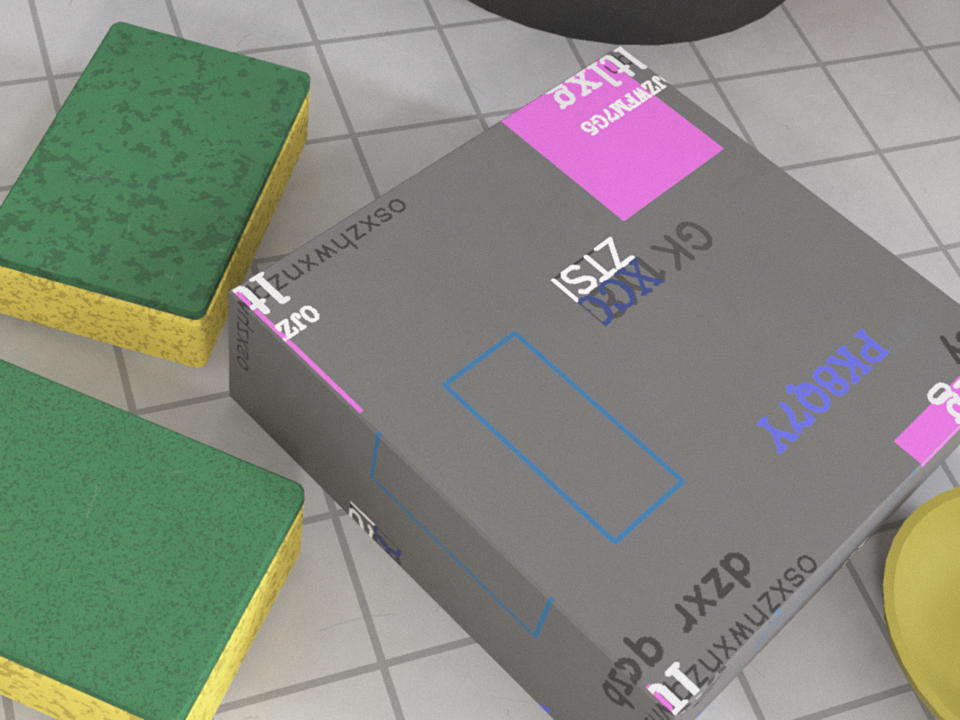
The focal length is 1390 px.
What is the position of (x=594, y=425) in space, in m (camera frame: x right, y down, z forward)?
(0.030, 0.017, 0.363)

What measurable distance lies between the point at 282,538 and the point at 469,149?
13.3cm

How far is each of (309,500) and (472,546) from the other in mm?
69

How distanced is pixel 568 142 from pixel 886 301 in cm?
10.5

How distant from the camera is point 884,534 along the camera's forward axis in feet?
1.37

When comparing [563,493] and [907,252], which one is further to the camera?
[907,252]

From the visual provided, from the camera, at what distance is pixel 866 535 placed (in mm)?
392

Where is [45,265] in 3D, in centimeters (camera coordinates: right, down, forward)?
(-12.3, -2.7, 39.4)

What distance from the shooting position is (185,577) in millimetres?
340

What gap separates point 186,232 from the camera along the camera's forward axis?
16.05 inches

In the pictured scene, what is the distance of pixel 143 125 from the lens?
1.409 feet

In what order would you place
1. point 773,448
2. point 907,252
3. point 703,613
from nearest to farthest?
1. point 703,613
2. point 773,448
3. point 907,252

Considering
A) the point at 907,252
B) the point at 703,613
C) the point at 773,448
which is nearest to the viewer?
the point at 703,613

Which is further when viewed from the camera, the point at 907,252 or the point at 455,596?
the point at 907,252

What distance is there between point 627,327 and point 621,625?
0.09 metres

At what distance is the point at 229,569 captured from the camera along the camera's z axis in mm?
343

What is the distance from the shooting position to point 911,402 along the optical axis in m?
0.38

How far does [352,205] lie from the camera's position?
46.3 centimetres

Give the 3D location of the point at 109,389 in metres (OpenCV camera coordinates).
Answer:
(-0.109, 0.009, 0.409)

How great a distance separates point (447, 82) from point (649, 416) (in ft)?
0.62

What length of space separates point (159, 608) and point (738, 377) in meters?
0.16

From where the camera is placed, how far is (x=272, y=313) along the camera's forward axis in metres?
0.37
